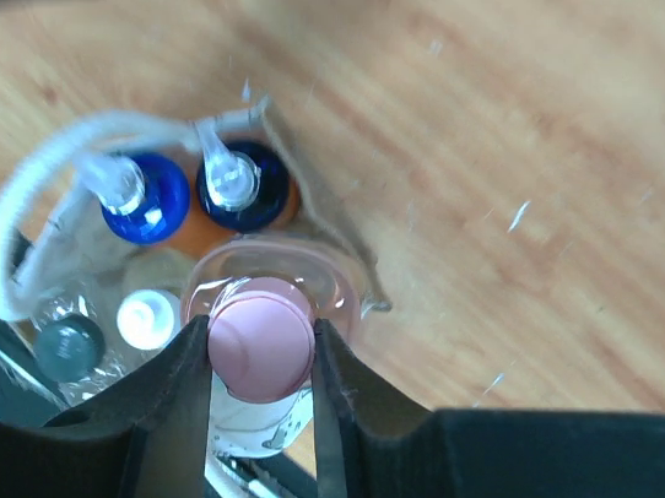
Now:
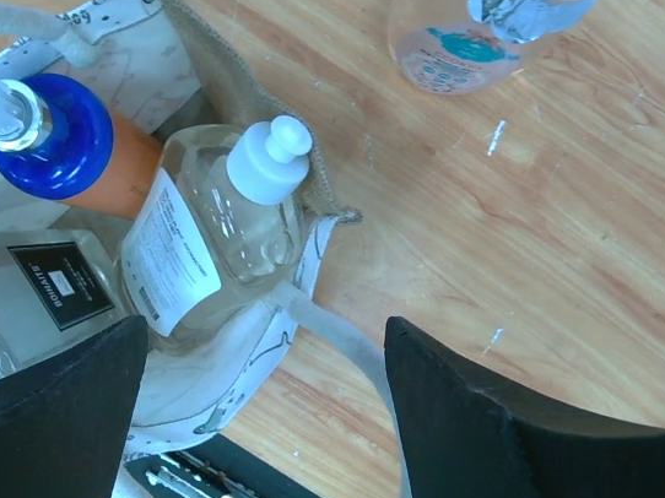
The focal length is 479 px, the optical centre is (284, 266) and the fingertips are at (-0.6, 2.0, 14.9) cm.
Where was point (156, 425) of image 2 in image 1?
[232, 430]
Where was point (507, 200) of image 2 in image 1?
[522, 269]
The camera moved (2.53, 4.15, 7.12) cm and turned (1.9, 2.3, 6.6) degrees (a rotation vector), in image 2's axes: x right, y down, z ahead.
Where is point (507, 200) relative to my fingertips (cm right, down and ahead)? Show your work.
Same point in image 1: (522, 269)
Lens distortion: small
Corrected for the turn = (522, 269) rotated by (-1.9, -2.3, -6.6) degrees = (498, 259)
Disparity in y = 259 − 200 = 59 px
Pixels from centre = 259 − 266 = -7 px
Depth = (focal length × move down − pixels from centre × move ahead) ÷ disparity = (479 × 4.15 − (-7) × 7.12) ÷ 59 = (1987.85 − (-49.84)) ÷ 59 = 2037.69 ÷ 59 = 34.5 cm
Right of the camera = (x − centre x) × depth ÷ focal length = (507 − 284) × 34.5 ÷ 479 = 16.1 cm
Down from the camera = (y − centre y) × depth ÷ focal length = (200 − 266) × 34.5 ÷ 479 = -4.8 cm
Offset = (right, down, depth) − fingertips = (16.1, -4.8, 34.5) − (-0.6, 2.0, 14.9) = (16.7, -6.8, 19.6) cm
Is that point where the fingertips would close? no
